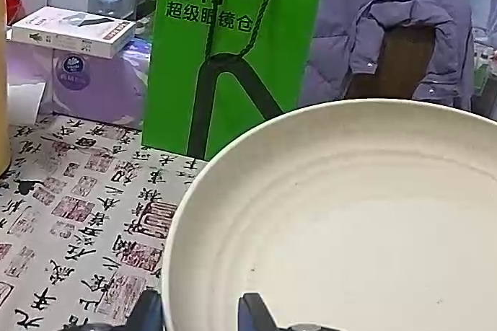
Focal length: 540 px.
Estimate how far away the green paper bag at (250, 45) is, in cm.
60.3
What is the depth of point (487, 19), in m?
2.219
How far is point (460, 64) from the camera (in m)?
1.159
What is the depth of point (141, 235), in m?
0.513
